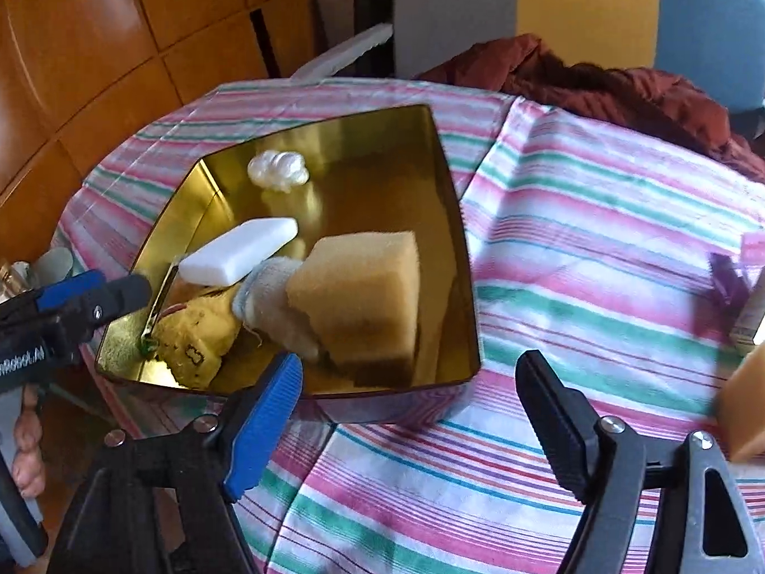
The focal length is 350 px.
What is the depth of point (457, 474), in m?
0.16
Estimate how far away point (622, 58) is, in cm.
63.5
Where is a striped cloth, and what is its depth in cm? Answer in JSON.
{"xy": [594, 225], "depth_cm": 26.1}
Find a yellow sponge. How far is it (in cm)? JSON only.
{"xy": [354, 286], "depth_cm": 14.6}
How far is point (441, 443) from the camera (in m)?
0.17
